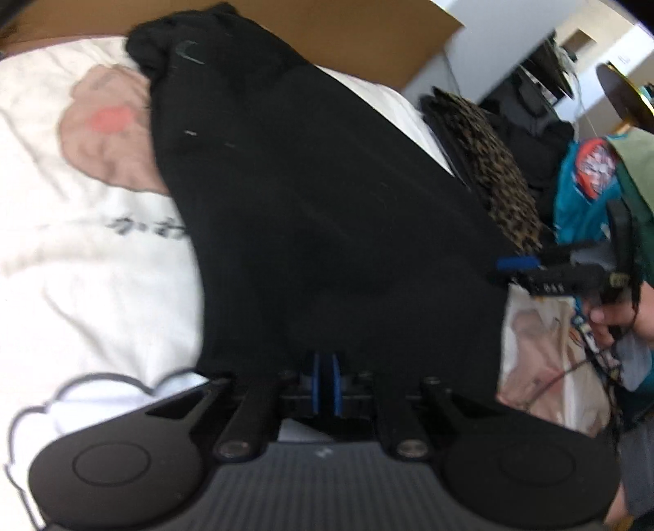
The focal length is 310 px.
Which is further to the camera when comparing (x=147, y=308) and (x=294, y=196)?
(x=294, y=196)

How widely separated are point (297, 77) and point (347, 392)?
369mm

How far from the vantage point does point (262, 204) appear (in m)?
0.199

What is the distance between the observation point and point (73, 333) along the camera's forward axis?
0.115m

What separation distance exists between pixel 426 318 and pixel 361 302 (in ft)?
0.220

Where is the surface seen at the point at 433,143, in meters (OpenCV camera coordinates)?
(0.172, -0.227, 0.420)

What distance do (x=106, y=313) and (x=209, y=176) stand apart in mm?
116

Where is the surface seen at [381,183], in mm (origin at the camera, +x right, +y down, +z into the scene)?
(58, -107, 298)

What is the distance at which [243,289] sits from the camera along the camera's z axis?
17.0cm

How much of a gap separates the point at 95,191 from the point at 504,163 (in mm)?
519

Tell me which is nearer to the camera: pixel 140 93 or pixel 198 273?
pixel 198 273

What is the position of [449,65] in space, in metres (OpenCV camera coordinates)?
(0.232, -0.416, 0.420)

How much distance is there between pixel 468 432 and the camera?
0.202ft

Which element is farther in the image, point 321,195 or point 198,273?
point 321,195

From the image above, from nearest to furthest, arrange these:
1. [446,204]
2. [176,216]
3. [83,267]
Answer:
1. [83,267]
2. [176,216]
3. [446,204]

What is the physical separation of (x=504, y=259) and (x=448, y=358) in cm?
18.6

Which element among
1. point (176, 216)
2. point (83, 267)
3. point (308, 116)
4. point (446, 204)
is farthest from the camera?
point (446, 204)

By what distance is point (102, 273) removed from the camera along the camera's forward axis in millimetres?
135

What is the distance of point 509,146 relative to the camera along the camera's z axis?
0.533 metres

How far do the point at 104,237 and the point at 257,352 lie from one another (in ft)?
0.383

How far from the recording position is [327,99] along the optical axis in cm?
32.0

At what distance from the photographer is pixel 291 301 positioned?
7.41 inches

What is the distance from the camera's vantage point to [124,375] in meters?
0.121
